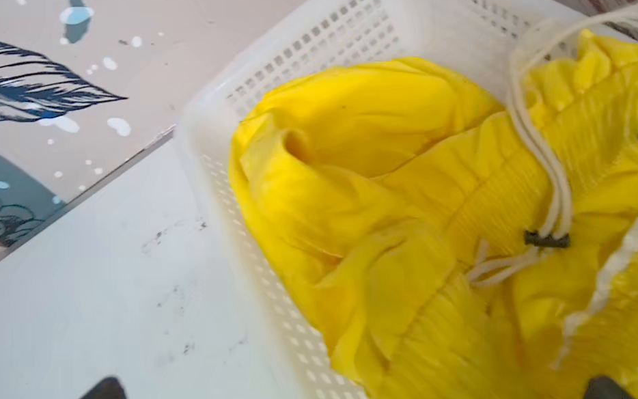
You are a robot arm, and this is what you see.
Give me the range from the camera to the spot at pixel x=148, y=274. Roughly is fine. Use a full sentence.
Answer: Measured from the camera, the spot at pixel x=148, y=274 is 47 cm away.
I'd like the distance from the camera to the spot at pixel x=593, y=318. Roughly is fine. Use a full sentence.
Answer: From where the picture was taken, the spot at pixel x=593, y=318 is about 21 cm away.
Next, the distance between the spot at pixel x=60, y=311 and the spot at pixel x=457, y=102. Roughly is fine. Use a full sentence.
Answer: The distance of the spot at pixel x=60, y=311 from the spot at pixel x=457, y=102 is about 43 cm.
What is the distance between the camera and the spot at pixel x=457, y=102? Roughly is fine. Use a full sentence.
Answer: Along the camera's viewing axis, the spot at pixel x=457, y=102 is 36 cm out.
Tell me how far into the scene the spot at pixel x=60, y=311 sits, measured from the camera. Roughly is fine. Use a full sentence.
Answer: The distance from the camera to the spot at pixel x=60, y=311 is 50 cm.
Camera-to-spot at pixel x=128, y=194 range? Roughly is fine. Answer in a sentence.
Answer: The distance between the camera and the spot at pixel x=128, y=194 comes out to 54 cm.
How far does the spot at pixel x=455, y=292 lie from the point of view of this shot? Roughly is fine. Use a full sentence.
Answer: The estimated depth of the spot at pixel x=455, y=292 from the camera is 18 cm.
